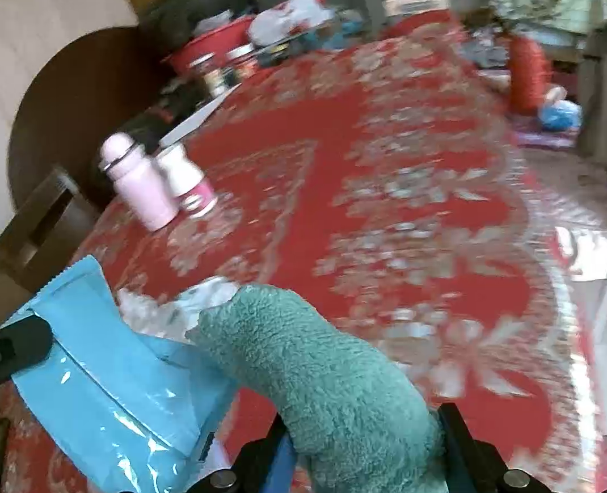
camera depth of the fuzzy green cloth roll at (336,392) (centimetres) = 9.1
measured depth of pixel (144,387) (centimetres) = 12.9
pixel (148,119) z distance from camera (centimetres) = 109.6
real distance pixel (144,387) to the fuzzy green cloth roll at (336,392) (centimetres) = 8.8
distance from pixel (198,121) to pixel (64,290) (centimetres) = 90.0
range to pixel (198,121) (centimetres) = 93.4
